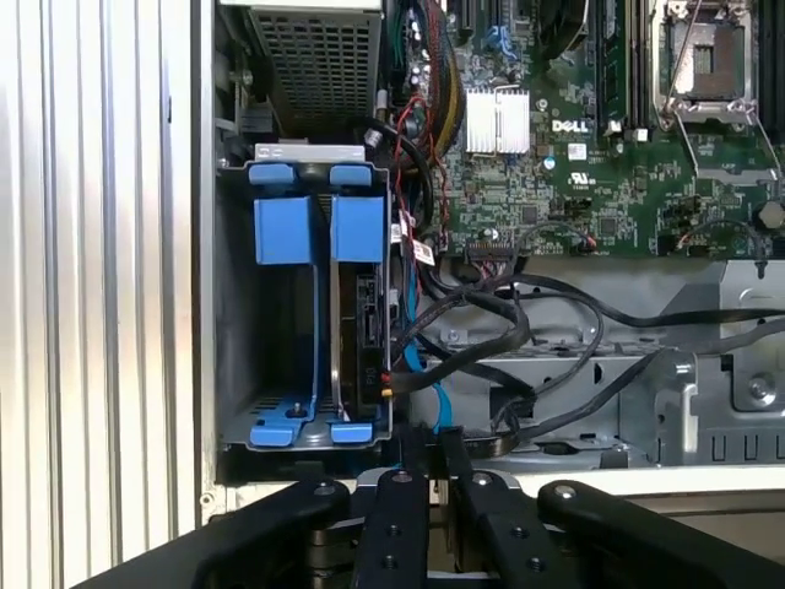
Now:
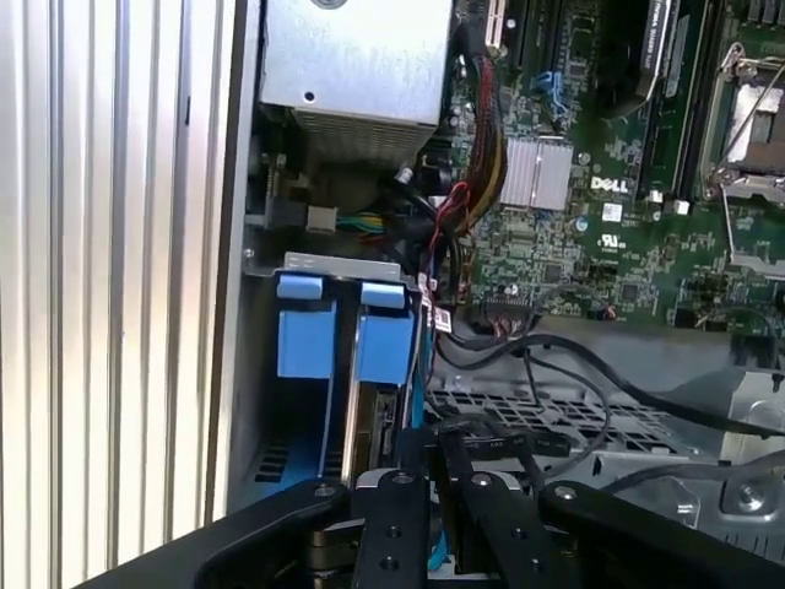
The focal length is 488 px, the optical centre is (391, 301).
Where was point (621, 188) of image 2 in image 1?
[581, 128]
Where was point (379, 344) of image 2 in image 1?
[352, 222]
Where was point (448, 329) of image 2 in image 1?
[431, 264]
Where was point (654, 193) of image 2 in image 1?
[612, 123]
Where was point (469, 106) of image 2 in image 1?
[426, 66]
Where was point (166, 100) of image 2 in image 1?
[149, 98]
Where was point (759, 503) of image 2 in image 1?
[772, 397]
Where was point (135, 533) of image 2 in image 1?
[140, 531]
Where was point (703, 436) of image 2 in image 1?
[698, 335]
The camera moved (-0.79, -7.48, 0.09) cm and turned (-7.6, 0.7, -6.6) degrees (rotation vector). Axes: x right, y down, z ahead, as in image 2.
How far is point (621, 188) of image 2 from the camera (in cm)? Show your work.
Match in image 1: (581, 128)
Lens distortion: small
Corrected for the turn = (581, 128) rotated by (7.6, -0.7, 6.6) degrees = (608, 77)
Shift in y = 77 - 188 = -111 px
Pixels from centre = 77 - 301 = -224 px
Depth = (focal length * move down - pixels from centre * move ahead) / shift = (488 * (-7.48) - (-224) * 0.09) / (-111) = (-3650.24 - (-20.16)) / (-111) = -3630.08 / (-111) = 32.7 cm
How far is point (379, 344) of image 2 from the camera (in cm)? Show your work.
Match in image 1: (352, 222)
Lens distortion: small
Corrected for the turn = (352, 222) rotated by (7.6, -0.7, 6.6) degrees = (358, 149)
Shift in y = 149 - 344 = -195 px
Pixels from centre = 149 - 301 = -152 px
Depth = (focal length * move down - pixels from centre * move ahead) / shift = (488 * (-7.48) - (-152) * 0.09) / (-195) = (-3650.24 - (-13.68)) / (-195) = -3636.56 / (-195) = 18.6 cm
